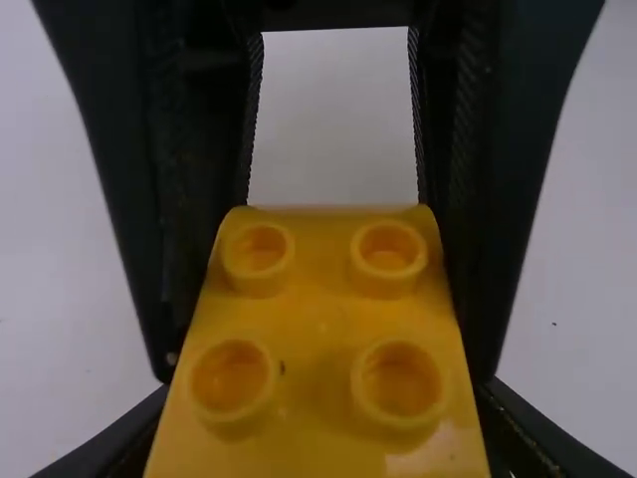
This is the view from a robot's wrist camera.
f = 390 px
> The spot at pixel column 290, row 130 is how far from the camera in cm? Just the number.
17.3
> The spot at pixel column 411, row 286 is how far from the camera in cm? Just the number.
6.3
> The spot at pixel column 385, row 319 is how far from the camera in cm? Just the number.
6.1
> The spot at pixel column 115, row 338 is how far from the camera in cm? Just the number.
11.2
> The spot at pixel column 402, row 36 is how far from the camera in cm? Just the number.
23.0
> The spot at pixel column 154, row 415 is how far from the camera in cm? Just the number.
6.6
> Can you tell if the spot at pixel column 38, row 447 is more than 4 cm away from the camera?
yep
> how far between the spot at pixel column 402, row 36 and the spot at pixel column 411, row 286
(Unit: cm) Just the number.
21.4
